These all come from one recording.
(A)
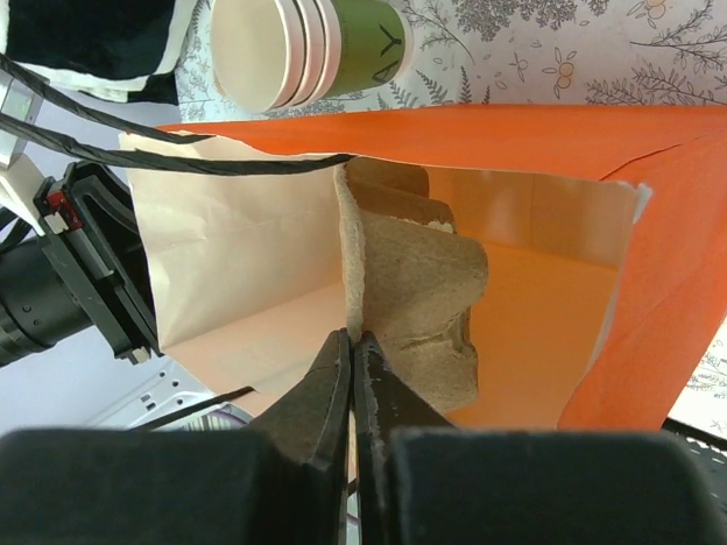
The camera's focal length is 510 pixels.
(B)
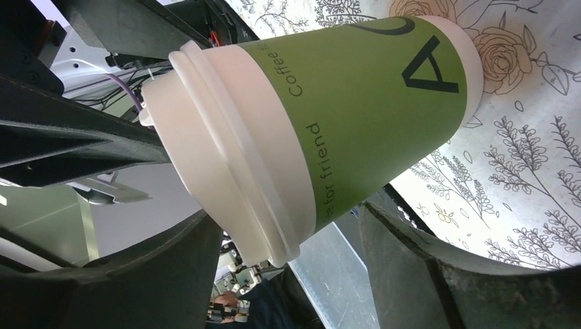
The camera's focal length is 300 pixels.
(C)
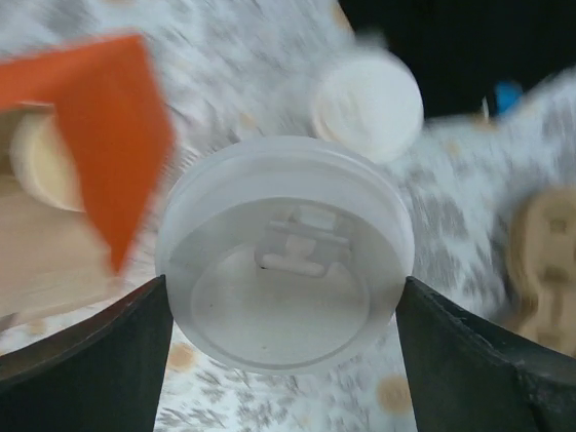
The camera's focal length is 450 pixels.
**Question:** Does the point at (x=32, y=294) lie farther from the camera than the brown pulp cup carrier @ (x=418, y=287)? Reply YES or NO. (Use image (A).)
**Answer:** YES.

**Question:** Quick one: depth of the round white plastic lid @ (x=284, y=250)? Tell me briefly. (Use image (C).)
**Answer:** Approximately 13.1cm.

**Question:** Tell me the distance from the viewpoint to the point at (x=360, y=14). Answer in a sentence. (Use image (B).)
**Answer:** I'd estimate 17.4cm.

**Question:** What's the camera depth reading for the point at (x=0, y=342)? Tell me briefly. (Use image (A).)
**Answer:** 24.9cm.

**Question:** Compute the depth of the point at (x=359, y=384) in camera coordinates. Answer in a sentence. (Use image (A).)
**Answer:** The point at (x=359, y=384) sits about 10.3cm away.

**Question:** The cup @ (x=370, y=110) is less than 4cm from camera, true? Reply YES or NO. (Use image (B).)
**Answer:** NO.

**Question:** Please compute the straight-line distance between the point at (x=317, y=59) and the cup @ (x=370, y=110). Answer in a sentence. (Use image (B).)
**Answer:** They're about 2.2cm apart.

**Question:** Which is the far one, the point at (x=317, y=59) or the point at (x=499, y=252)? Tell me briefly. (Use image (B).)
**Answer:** Farther: the point at (x=499, y=252)

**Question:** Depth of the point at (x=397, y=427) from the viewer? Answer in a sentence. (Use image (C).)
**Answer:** That's 43.3cm.

